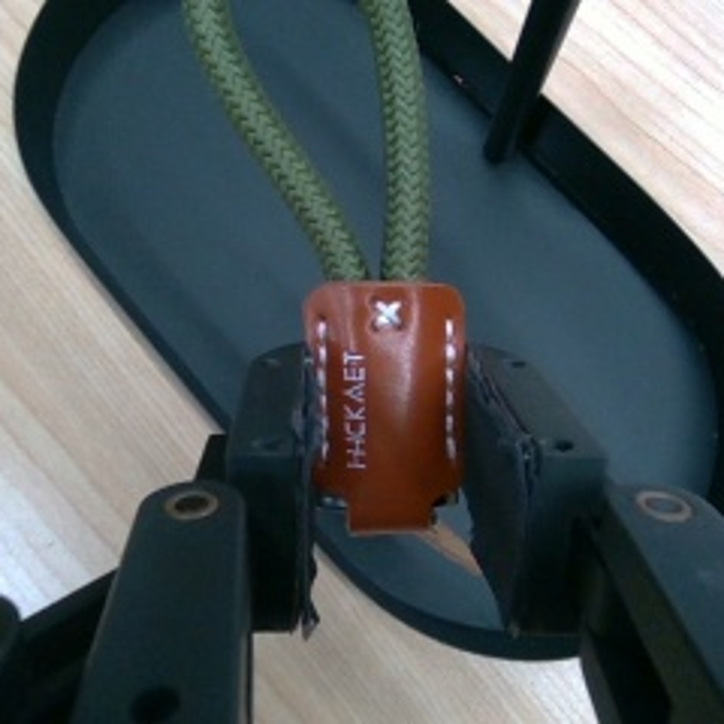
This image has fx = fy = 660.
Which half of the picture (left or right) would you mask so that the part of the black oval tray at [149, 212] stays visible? right
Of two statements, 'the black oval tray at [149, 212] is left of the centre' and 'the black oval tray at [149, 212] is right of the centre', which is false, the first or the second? the second
